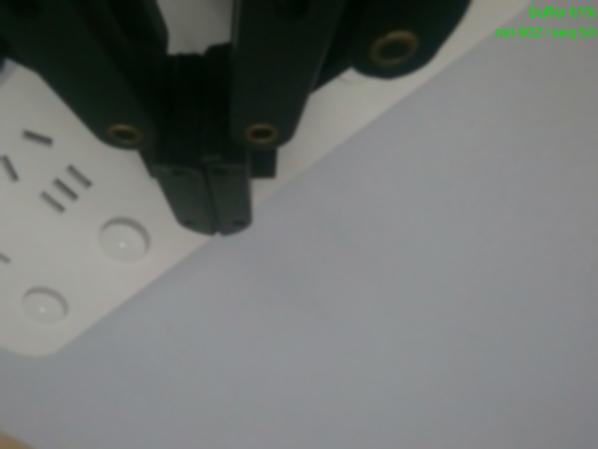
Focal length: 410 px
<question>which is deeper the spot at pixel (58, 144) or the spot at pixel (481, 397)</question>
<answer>The spot at pixel (481, 397) is farther.</answer>
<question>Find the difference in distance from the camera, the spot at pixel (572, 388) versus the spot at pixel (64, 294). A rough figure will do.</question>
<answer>The spot at pixel (572, 388) is 3 in farther back.</answer>
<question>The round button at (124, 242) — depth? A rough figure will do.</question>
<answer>Approximately 5 in.</answer>
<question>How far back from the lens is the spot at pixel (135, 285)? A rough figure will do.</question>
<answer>5 in, roughly.</answer>
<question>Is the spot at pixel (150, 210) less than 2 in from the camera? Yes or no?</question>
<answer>no</answer>
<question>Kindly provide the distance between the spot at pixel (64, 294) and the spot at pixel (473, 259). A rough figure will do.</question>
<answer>Around 6 in.</answer>
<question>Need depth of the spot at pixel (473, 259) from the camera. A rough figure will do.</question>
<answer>The spot at pixel (473, 259) sits about 7 in away.</answer>
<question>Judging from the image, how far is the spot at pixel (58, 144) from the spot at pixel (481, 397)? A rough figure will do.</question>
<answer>Roughly 9 in in a straight line.</answer>
